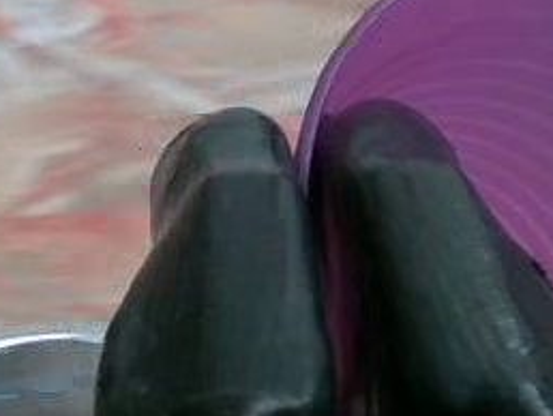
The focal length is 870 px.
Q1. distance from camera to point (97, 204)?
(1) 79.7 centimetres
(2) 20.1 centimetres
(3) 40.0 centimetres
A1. (3) 40.0 centimetres

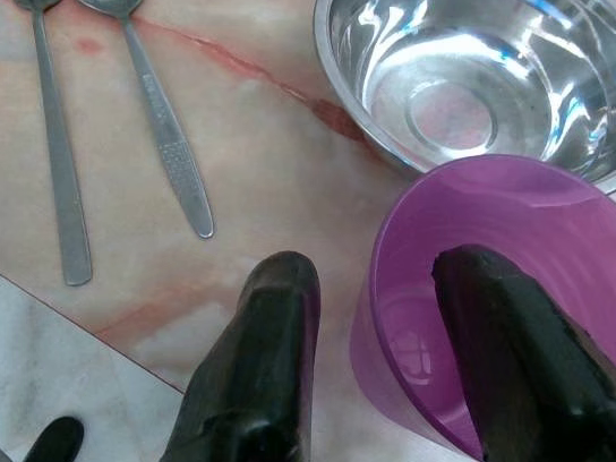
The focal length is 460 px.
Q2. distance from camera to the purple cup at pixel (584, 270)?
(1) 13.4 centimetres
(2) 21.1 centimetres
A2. (1) 13.4 centimetres

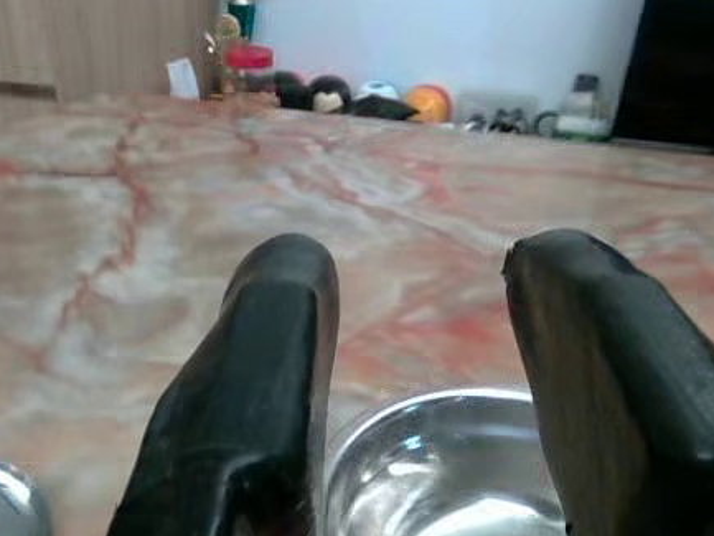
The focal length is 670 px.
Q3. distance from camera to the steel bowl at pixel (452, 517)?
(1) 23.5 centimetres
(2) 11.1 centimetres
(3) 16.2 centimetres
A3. (1) 23.5 centimetres

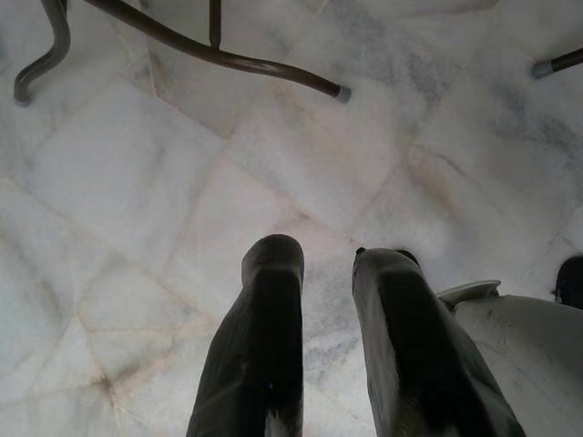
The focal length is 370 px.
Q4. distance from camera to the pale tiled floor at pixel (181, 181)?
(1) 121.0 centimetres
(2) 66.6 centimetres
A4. (2) 66.6 centimetres

